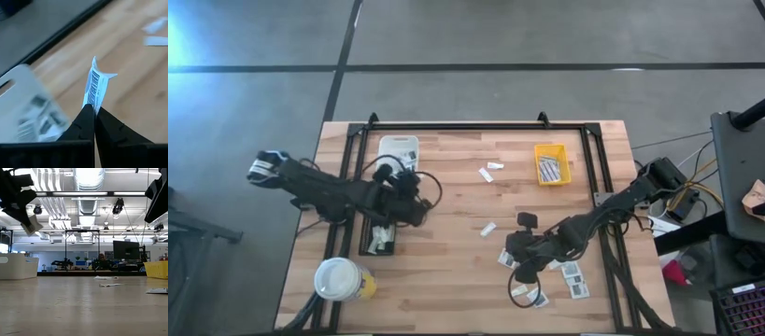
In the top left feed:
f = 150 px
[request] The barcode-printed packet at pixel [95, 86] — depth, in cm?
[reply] 10.3 centimetres.
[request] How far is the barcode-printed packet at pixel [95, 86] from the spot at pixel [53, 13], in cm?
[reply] I get 224.2 centimetres.
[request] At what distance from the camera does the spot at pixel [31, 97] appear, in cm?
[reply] Depth: 32.8 centimetres.
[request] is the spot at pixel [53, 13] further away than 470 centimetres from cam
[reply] No.
